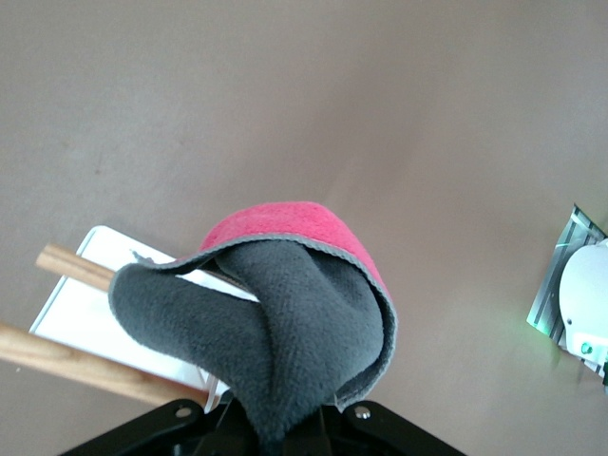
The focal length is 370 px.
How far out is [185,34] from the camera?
34.2 centimetres

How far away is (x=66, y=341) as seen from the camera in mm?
294

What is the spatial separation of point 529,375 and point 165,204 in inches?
19.84

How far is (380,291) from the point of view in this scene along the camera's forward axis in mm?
138

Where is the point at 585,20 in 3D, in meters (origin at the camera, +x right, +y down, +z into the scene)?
(0.431, -0.328, 0.567)

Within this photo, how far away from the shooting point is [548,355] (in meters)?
0.505

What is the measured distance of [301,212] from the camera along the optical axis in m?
0.148

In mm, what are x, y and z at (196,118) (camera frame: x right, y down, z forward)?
(-103, -106, 342)

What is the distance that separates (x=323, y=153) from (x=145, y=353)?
25.5 cm

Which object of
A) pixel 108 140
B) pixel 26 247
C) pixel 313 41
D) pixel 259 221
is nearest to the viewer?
pixel 259 221

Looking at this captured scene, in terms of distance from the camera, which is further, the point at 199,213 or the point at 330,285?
the point at 199,213

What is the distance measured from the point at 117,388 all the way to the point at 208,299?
0.105m

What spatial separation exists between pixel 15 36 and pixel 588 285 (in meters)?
0.672

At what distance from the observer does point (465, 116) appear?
0.466 metres

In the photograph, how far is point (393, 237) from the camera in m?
0.417

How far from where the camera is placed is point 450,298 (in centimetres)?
44.4

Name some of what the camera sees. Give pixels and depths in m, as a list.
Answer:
- rods (85,366): 0.187 m

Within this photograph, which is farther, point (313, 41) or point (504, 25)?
point (504, 25)
